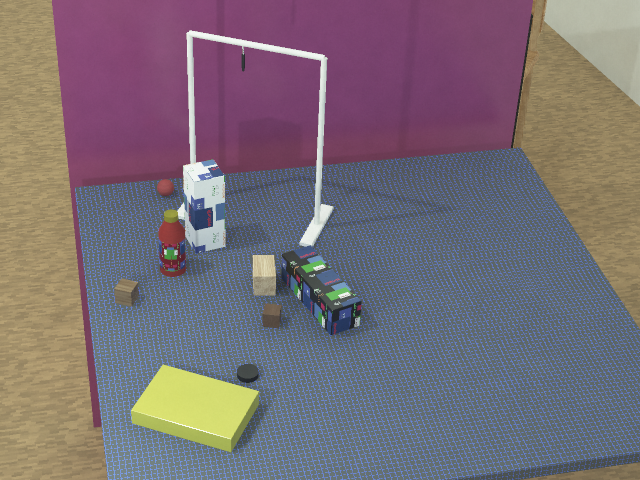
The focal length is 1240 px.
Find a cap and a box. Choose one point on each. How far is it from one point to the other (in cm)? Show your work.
Cap: at (247, 373), depth ≈ 240.0 cm
Box: at (195, 408), depth ≈ 228.5 cm
Offset across the image ≈ 10.3 cm
Depth offset = 240.0 − 228.5 = 11.5 cm
Total distance = √(offset across the image² + depth offset²) = √(10.3² + 11.5²) = 15.4 cm
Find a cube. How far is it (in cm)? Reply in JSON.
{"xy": [272, 315], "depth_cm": 251.2}
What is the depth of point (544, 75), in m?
5.276
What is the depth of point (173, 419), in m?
2.260
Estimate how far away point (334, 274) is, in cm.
257.3
